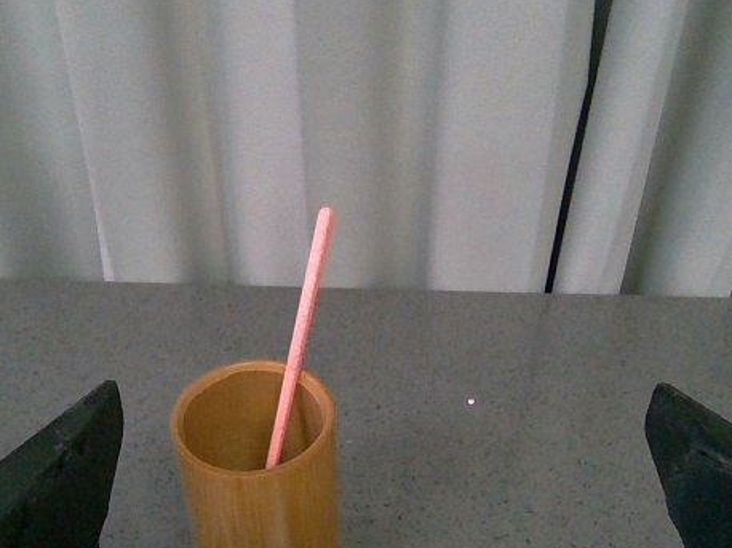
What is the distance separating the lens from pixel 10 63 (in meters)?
0.567

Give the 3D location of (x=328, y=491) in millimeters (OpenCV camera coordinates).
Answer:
(-19, 109, 320)

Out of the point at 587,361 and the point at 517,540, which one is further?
the point at 587,361

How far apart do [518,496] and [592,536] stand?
0.162ft

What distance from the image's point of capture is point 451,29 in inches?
20.55

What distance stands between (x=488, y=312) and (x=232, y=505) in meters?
0.387

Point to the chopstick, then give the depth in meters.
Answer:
(301, 329), 0.332 meters

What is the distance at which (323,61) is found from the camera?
1.719 ft

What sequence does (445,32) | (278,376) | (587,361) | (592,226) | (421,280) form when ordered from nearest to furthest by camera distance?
(278,376) < (445,32) < (587,361) < (592,226) < (421,280)

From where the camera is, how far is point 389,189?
0.621 m

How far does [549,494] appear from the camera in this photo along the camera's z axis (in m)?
0.439

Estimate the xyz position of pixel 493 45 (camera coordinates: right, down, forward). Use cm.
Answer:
(10.3, -18.7, 52.3)

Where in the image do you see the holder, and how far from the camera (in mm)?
(259, 521), 294 mm

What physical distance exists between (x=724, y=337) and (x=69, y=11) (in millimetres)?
636

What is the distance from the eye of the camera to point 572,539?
1.343 ft

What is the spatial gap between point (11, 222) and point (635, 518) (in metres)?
0.623

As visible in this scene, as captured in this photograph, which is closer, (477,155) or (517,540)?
(517,540)

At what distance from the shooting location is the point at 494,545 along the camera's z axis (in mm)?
403

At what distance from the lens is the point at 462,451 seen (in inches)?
18.49
